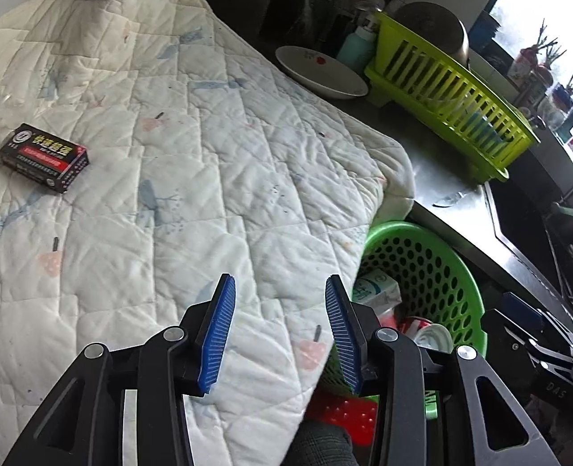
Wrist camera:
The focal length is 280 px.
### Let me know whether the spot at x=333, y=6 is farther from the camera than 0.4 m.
yes

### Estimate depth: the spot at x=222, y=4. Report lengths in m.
0.468 m

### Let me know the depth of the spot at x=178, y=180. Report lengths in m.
0.232 m

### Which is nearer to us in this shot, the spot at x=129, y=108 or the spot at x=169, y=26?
the spot at x=129, y=108

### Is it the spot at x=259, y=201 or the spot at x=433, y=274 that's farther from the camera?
the spot at x=433, y=274

